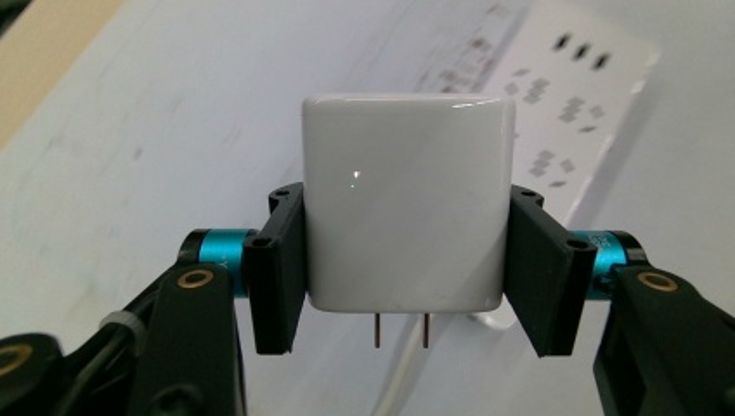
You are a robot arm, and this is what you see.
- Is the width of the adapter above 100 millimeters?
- No.
